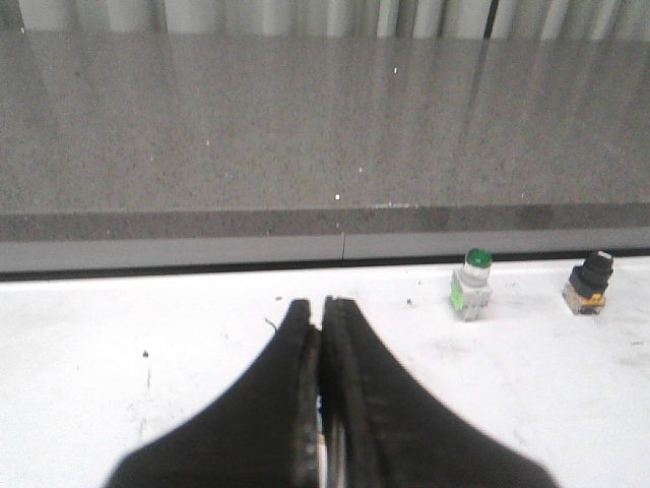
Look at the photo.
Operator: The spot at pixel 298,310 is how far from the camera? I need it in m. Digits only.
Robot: 0.114
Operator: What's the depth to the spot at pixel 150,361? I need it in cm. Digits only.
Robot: 47.9
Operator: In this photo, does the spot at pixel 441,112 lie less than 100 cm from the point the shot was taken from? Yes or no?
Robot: Yes.
